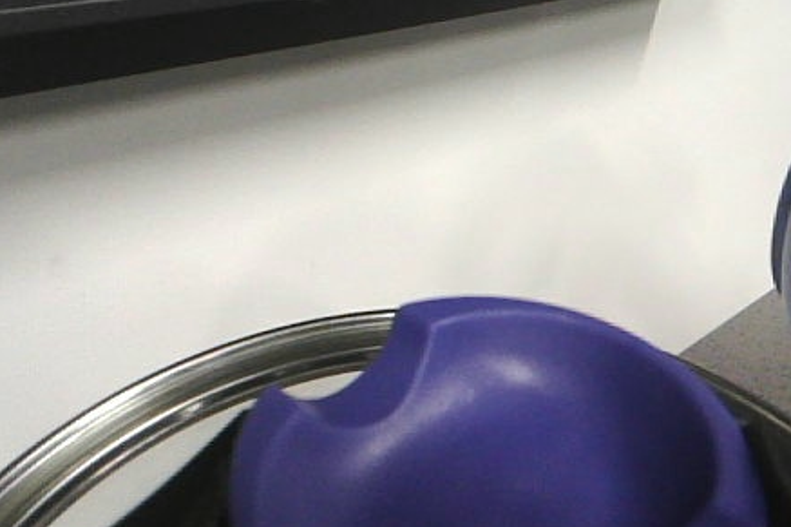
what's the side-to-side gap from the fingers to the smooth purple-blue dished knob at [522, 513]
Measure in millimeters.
right: 2 millimetres
